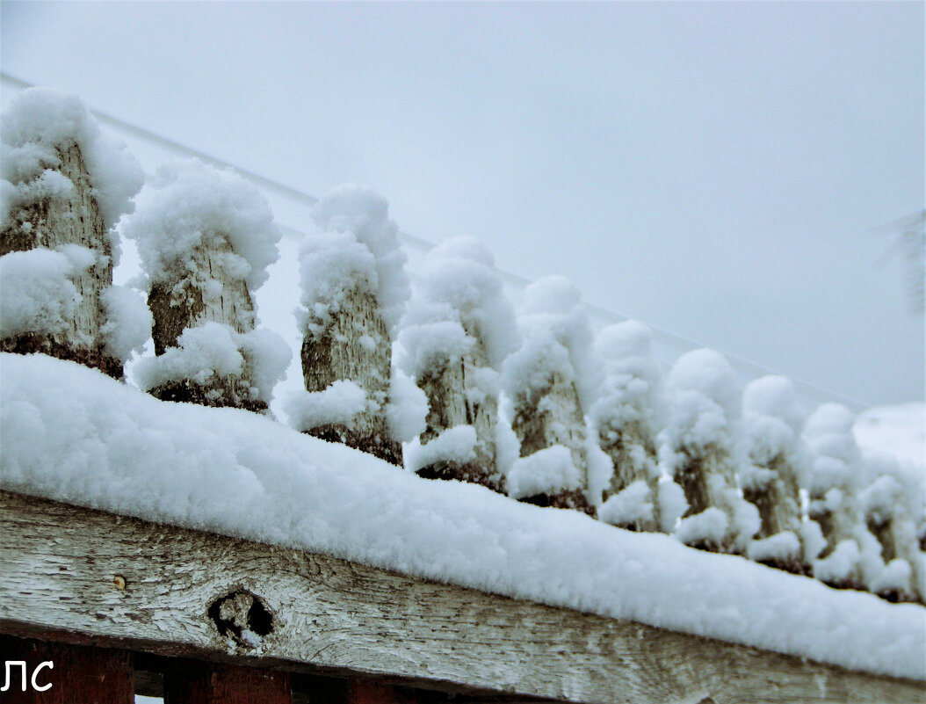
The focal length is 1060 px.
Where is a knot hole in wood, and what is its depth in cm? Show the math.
Location: (242, 618)
Opposite edges: (212, 602), (270, 632)
Apparent size = sqrt((270 - 212)**2 + (632 - 602)**2) = 65 px
Physical size ~ 4.5 cm
Depth = focal length * physical size / apparent size = 1060 * 4.5 / 65 = 73.4 cm
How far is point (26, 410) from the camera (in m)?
0.658
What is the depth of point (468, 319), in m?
1.003
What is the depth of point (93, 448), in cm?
67.6
